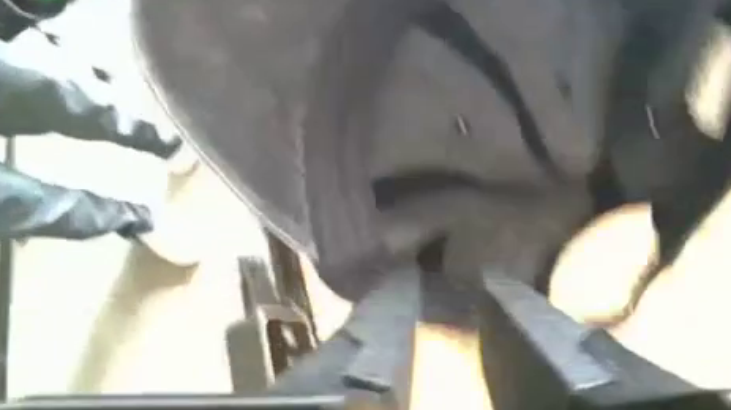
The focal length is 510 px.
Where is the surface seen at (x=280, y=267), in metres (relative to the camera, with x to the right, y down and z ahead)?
(-0.054, 0.040, 0.336)

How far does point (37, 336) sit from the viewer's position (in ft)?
5.525

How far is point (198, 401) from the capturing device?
3.5cm

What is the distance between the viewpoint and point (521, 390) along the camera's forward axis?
7.3 centimetres

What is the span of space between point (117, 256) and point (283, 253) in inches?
58.13

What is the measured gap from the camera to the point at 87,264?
1683 millimetres

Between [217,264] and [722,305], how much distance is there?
53.30 inches

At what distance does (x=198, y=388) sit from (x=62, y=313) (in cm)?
61.4

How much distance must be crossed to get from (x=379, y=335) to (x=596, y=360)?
28mm

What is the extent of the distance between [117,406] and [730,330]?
0.882 ft

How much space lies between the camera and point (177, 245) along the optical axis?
60.00 inches

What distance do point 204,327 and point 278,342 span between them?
1224 millimetres

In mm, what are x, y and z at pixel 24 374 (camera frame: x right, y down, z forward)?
(-1049, 524, 1656)

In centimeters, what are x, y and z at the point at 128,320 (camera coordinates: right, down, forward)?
(-68.2, 33.5, 153.4)

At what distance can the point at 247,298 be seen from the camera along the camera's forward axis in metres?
0.294

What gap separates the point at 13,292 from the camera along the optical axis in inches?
70.86

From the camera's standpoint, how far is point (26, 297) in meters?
1.765

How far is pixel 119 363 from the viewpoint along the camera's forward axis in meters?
1.505
